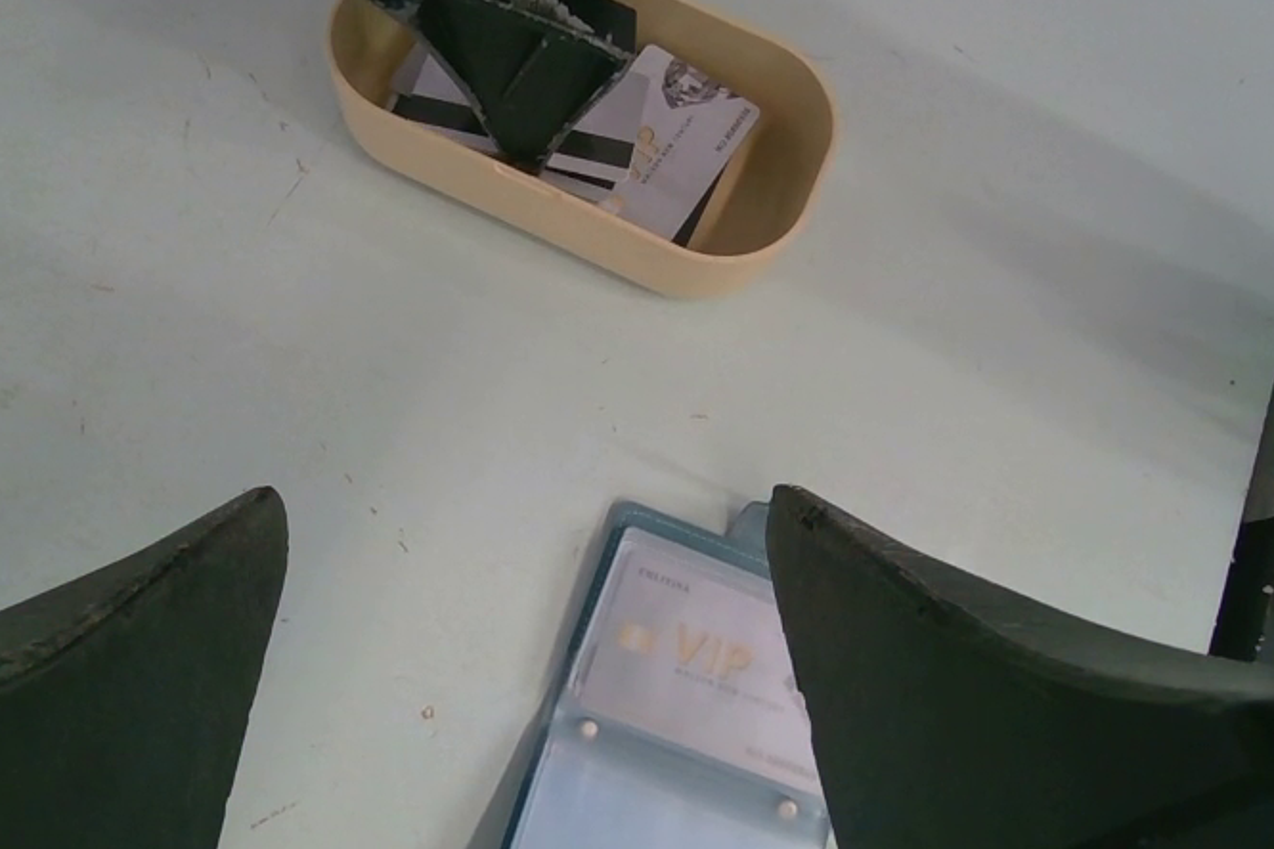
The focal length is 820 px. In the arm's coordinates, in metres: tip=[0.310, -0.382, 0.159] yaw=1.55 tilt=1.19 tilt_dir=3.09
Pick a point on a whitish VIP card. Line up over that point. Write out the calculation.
Whitish VIP card: pixel (683, 674)
Where the gripper would land: (496, 583)
Gap right in the picture ≈ 0.063 m
Gap up in the picture ≈ -0.031 m
Picture right, in the arm's axes = (cos(yaw), sin(yaw)) = (cos(1.55), sin(1.55)) = (0.021, 1.000)
Picture up, in the arm's axes = (-sin(yaw), cos(yaw)) = (-1.000, 0.021)
Move = gap right · picture right + gap up · picture up = 0.063 · (0.021, 1.000) + (-0.031) · (-1.000, 0.021) = (0.032, 0.062) m
Goal = tip + move = (0.310, -0.382) + (0.032, 0.062) = (0.342, -0.320) m
Length of the move = √(0.032² + 0.062²) = 0.070 m
Lined up already (within 0.02 m)? 0.070 ≥ 0.02, so no
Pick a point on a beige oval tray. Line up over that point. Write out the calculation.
Beige oval tray: pixel (758, 205)
Where the gripper would land: (496, 583)
Gap right in the picture ≈ 0.100 m
Gap up in the picture ≈ 0.143 m
Picture right, in the arm's axes = (cos(yaw), sin(yaw)) = (cos(1.55), sin(1.55)) = (0.021, 1.000)
Picture up, in the arm's axes = (-sin(yaw), cos(yaw)) = (-1.000, 0.021)
Move = gap right · picture right + gap up · picture up = 0.100 · (0.021, 1.000) + 0.143 · (-1.000, 0.021) = (-0.141, 0.103) m
Goal = tip + move = (0.310, -0.382) + (-0.141, 0.103) = (0.169, -0.279) m
Length of the move = √((-0.141)² + 0.103²) = 0.175 m
Lined up already (within 0.02 m)? 0.175 ≥ 0.02, so no
